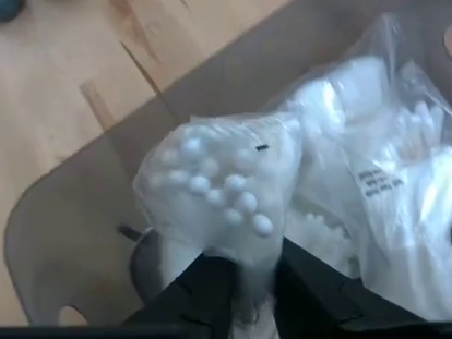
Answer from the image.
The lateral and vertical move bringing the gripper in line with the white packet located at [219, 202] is 1.1 centimeters to the left and 2.1 centimeters up.
